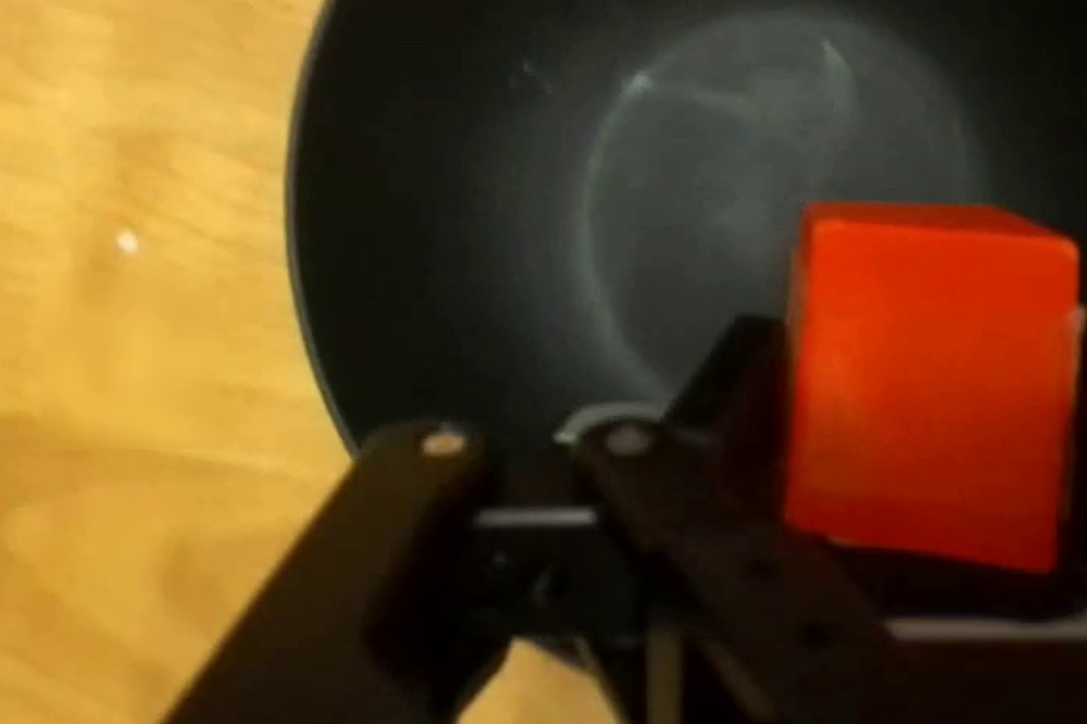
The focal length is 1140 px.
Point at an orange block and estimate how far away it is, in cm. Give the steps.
Pixel: (937, 323)
Opposite edges: (793, 368), (1074, 396)
Apparent span = sqrt((1074 - 793)**2 + (396 - 368)**2) = 282 px
Physical span ~ 3.4 cm
Depth = focal length * physical span / apparent span = 1140 * 3.4 / 282 = 13.7 cm
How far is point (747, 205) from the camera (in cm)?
25.3
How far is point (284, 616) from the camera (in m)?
0.094
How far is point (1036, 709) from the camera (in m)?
0.088
